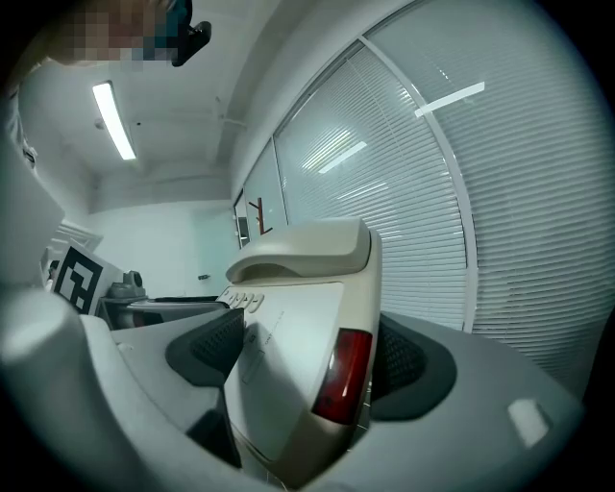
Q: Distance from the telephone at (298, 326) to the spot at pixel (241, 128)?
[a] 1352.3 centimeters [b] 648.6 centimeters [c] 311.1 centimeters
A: c
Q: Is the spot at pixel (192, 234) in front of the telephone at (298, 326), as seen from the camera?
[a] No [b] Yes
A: a
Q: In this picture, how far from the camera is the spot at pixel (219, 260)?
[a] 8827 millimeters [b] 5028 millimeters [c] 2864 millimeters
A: c
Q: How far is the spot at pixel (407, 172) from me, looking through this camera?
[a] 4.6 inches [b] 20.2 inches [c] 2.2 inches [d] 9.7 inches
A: b
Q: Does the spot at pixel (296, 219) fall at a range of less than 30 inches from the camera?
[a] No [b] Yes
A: a
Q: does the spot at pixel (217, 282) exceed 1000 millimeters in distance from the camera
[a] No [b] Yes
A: b
